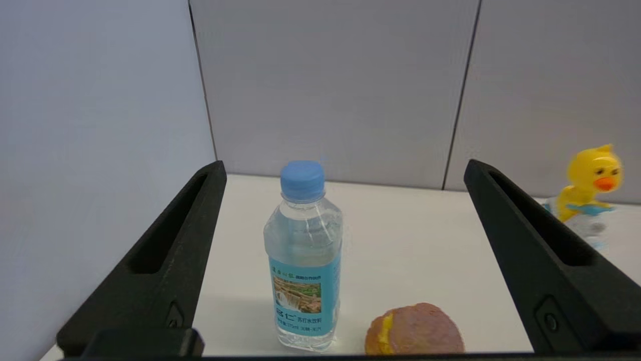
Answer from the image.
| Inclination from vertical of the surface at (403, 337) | 59 degrees |
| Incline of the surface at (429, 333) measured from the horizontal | 12 degrees |
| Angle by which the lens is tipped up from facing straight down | 61 degrees |
